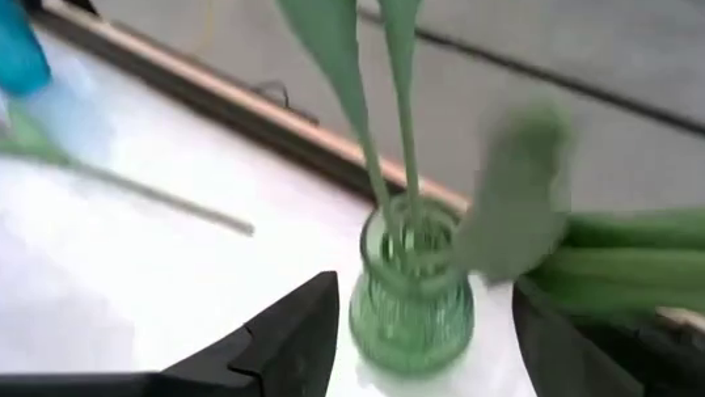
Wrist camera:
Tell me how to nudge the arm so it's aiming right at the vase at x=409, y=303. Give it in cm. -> left 0.0cm; down 5.6cm
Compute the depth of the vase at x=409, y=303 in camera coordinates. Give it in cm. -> roughly 21.0cm
